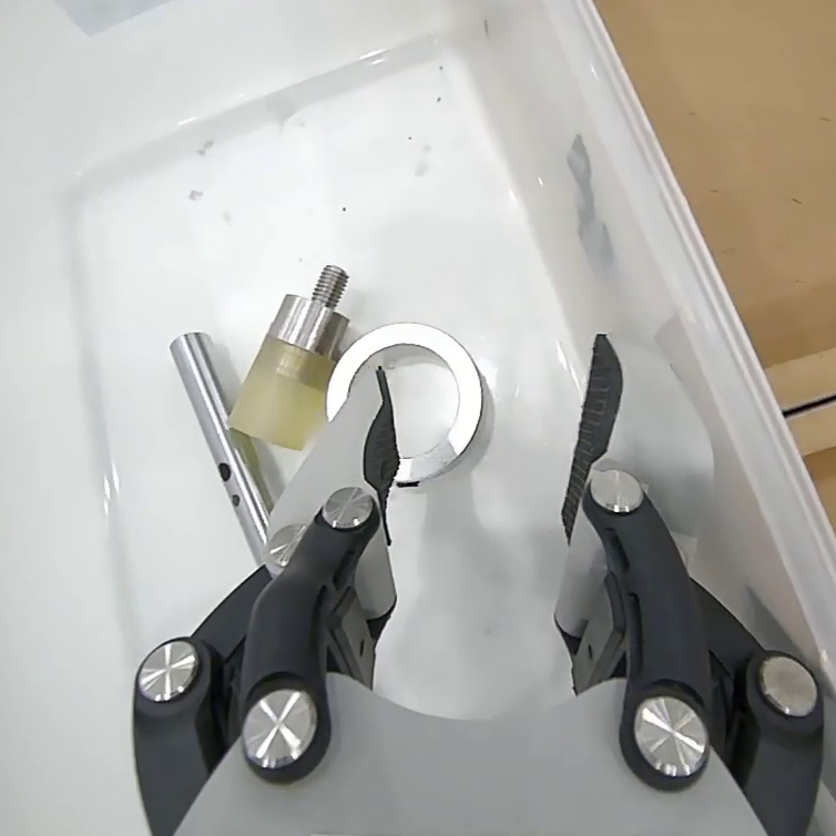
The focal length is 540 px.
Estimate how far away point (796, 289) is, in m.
0.171
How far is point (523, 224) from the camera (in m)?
0.189
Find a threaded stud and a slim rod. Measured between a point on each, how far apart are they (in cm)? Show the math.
Threaded stud: pixel (289, 363), depth ~ 16.7 cm
Slim rod: pixel (207, 409), depth ~ 18.3 cm
Offset across the image ~ 3.6 cm
Depth offset = 18.3 - 16.7 = 1.6 cm
Distance = sqrt(offset across the image**2 + depth offset**2) = sqrt(3.6**2 + 1.6**2) = 3.9 cm
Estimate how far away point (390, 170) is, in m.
0.201
